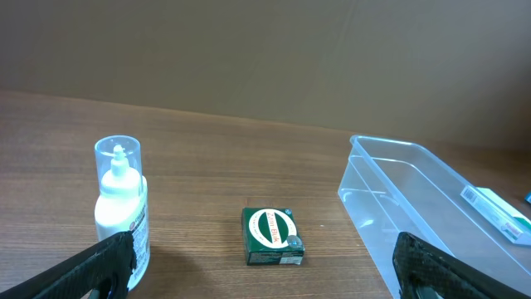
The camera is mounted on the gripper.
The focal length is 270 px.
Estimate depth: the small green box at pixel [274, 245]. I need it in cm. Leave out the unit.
28.8

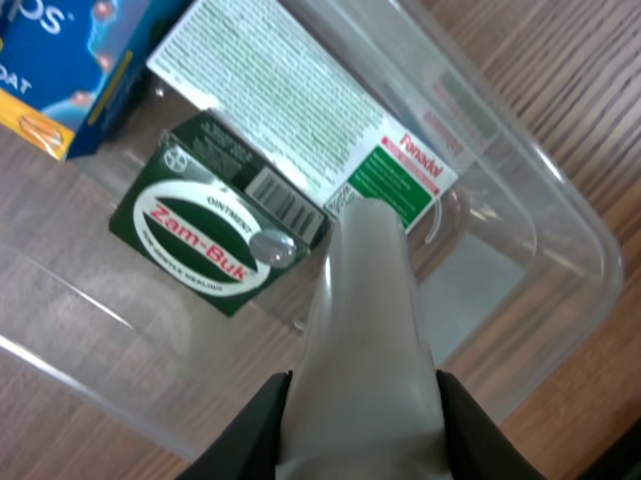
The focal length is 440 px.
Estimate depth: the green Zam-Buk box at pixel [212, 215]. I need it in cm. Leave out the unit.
16.3

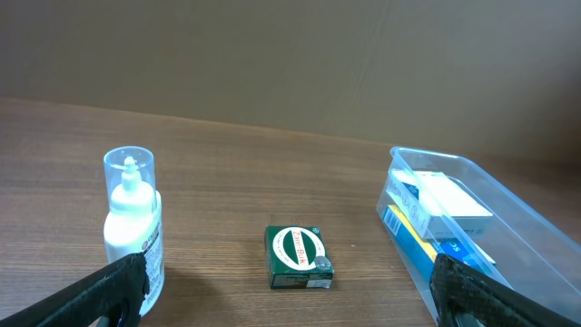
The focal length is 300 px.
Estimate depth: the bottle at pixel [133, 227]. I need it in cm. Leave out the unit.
19.5

